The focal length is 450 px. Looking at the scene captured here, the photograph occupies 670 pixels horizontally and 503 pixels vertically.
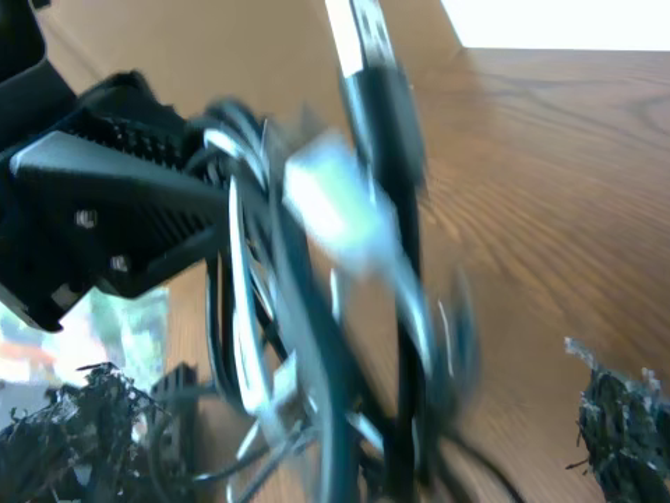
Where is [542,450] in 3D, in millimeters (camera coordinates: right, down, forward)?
(142, 136, 306)

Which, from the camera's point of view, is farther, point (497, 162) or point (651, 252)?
point (497, 162)

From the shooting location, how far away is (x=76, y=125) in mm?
164

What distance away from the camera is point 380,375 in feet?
1.446

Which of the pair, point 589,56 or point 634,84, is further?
point 589,56

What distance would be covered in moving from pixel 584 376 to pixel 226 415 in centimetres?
39.0

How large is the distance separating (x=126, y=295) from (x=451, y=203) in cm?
46.6

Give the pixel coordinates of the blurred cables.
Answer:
[304, 305]

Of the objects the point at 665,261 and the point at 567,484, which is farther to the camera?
the point at 665,261

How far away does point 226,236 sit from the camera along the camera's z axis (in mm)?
147

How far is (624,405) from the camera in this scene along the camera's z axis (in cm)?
7.7

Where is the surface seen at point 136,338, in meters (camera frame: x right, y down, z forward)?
(-0.445, 0.195, 1.024)

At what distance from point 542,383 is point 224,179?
0.991ft

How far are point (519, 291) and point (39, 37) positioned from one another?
389mm

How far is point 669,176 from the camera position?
0.402 meters

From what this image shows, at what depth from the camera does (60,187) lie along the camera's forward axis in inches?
5.69

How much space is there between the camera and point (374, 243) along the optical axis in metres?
0.066

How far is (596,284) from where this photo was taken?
1.212ft
